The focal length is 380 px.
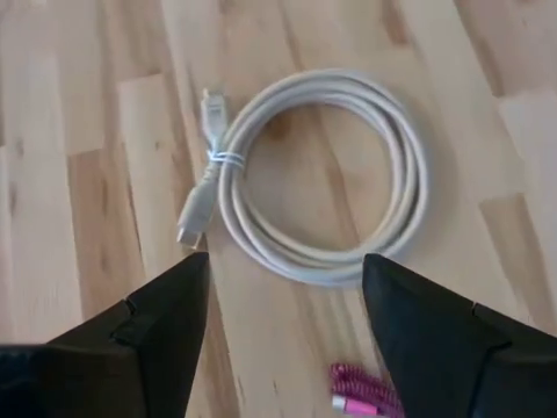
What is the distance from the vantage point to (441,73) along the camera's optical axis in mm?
285

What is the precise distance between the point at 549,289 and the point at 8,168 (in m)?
0.372

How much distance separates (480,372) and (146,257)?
216mm

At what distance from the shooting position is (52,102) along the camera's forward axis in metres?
0.268

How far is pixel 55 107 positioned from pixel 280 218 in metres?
0.187

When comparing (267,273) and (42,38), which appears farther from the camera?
(42,38)

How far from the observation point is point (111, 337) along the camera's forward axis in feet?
0.191

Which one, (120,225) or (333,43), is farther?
(333,43)

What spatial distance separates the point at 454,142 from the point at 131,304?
25.9 cm

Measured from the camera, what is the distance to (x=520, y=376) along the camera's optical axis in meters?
0.054

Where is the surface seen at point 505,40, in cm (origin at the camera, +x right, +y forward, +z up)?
(17.1, 29.4, 12.7)

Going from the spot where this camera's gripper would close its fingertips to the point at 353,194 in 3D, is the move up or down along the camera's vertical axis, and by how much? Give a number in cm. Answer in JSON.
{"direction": "up", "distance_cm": 3.0}

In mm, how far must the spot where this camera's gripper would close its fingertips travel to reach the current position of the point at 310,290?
136

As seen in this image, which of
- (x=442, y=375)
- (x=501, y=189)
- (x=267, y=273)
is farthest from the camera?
(x=501, y=189)

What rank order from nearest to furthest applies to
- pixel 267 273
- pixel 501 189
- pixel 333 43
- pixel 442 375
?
pixel 442 375 < pixel 267 273 < pixel 501 189 < pixel 333 43

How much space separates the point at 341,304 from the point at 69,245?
0.603ft

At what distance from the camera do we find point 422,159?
0.833 ft

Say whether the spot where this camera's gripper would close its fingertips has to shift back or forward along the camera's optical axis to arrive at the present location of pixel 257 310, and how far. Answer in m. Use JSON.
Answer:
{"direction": "forward", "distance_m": 0.127}

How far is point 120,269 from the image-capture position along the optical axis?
239 mm

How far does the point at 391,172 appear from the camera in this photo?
26.4 cm

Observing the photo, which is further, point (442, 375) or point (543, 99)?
point (543, 99)

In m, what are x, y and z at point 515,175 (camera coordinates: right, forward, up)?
(0.162, 0.266, 0.023)

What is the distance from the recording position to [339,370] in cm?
22.4

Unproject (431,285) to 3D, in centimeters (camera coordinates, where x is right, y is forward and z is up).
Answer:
(3.4, 8.6, -1.7)

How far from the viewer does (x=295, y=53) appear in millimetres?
285

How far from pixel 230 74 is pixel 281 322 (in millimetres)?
180

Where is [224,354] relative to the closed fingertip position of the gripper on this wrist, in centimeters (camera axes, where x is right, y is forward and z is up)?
(-3.6, 11.9, -7.0)
